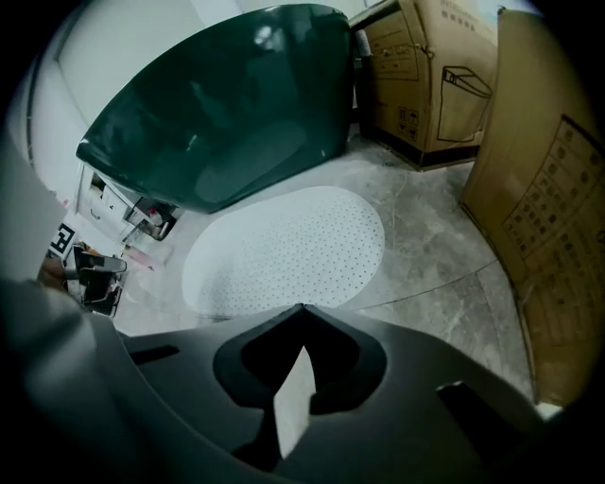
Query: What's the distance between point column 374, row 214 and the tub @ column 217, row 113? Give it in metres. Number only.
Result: 0.506
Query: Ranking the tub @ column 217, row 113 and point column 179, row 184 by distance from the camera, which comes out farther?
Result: point column 179, row 184
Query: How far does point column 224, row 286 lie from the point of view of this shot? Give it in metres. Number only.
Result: 0.360
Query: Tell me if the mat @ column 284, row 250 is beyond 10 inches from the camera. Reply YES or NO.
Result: YES
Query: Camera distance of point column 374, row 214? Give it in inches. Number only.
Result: 13.0
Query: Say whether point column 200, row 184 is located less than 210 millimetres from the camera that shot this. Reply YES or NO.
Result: NO
